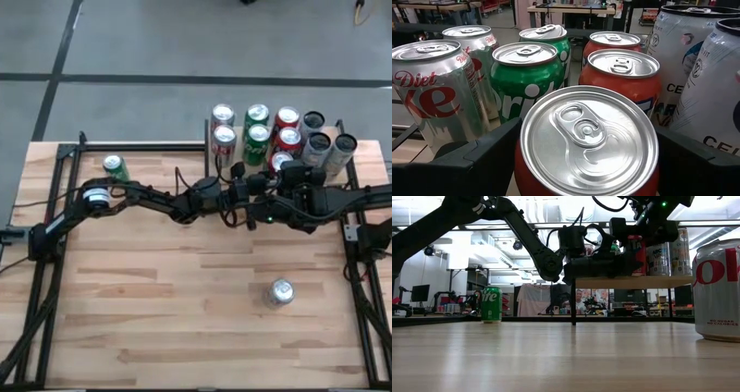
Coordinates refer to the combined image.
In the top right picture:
how far left or right do the fingers have to go to be in line with the shelf stand Diet Coke cans near (435, 87)
Roughly is fine. Answer in a sentence. The lateral offset of the shelf stand Diet Coke cans near (435, 87) from the gripper fingertips is 12 cm to the left.
Does the red Fanta strawberry can near (587, 141) lie closer than 6.9 cm to the tips of the claw? Yes or no? yes
The shelf stand Diet Coke cans near (435, 87): does the gripper go up or down in its camera picture to point straight at it? Answer in a sentence. To be aimed dead at the shelf stand Diet Coke cans near (435, 87), I should move in my camera view up.
What advance is still needed to bring the fingertips level with the shelf stand Diet Coke cans near (435, 87)? Roughly is fine. Answer in a sentence. Moving straight along its axis, the tool tip reaches the level of the shelf stand Diet Coke cans near (435, 87) after 4 cm.
